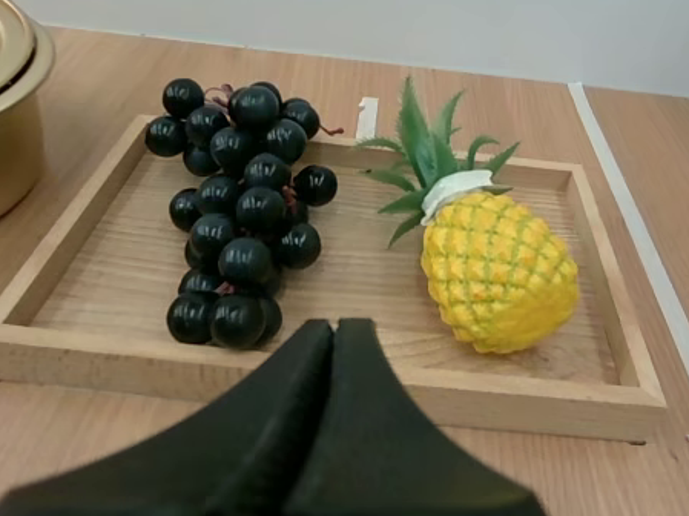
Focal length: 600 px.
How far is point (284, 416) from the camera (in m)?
0.073
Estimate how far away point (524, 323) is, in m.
0.229
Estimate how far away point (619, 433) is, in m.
0.231
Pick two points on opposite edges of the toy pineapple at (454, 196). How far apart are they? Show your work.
Actual span ≈ 13.2 cm
Edge pixels: (402, 89), (527, 346)
Span in pixels = √((527 - 402)² + (346 - 89)²) = 286 px
